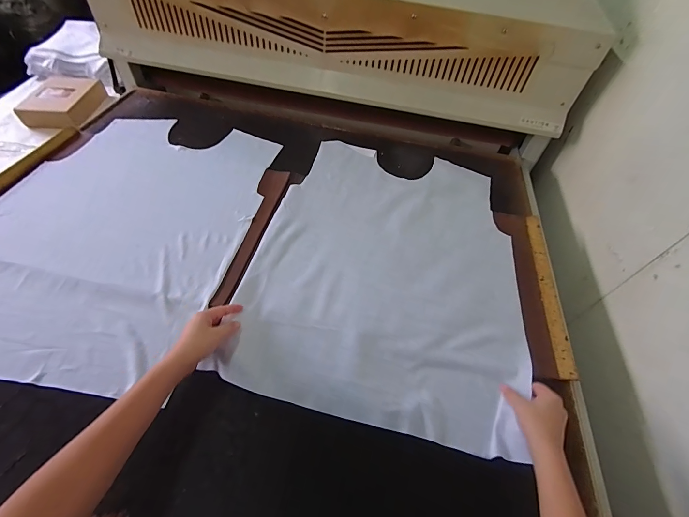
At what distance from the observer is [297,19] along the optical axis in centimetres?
87.6

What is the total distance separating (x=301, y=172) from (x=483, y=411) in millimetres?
667

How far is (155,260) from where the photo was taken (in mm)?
664

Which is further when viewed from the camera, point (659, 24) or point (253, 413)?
point (659, 24)

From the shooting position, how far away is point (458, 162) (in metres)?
0.96

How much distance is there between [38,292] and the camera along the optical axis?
1.966 feet

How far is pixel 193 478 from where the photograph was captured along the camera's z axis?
0.46m

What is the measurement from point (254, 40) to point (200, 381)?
0.92m

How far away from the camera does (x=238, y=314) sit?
1.916 feet

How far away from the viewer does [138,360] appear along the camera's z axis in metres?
0.54

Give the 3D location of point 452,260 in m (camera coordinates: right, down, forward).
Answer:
(0.237, 0.004, 0.727)

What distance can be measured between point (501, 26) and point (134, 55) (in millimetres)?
1043

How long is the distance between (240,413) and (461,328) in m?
0.40

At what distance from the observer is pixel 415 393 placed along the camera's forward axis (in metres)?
0.54

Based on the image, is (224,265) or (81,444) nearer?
(81,444)

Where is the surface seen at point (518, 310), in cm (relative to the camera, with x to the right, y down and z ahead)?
(34.5, 10.3, 65.8)

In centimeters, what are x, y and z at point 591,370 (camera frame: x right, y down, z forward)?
(51.9, 23.5, 69.6)

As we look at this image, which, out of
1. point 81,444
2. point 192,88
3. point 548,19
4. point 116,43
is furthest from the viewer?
point 192,88

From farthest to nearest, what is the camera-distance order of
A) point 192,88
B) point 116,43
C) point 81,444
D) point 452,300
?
point 192,88 → point 116,43 → point 452,300 → point 81,444

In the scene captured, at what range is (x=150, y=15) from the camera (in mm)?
938

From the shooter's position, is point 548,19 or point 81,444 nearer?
point 81,444

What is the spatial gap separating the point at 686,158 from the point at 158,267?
1020 millimetres

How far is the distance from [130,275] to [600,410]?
956 millimetres
